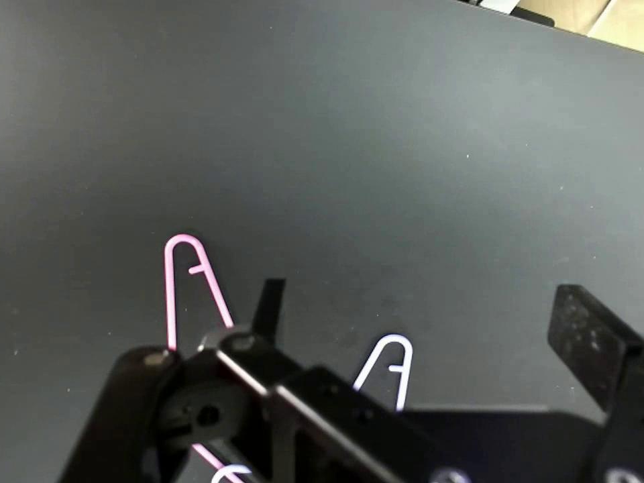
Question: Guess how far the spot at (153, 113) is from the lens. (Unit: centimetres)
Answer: 46.3 cm.

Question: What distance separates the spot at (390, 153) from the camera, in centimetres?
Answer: 46.8 cm.

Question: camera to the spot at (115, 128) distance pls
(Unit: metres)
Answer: 0.467 m.

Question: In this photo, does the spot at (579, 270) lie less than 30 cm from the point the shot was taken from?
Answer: No.

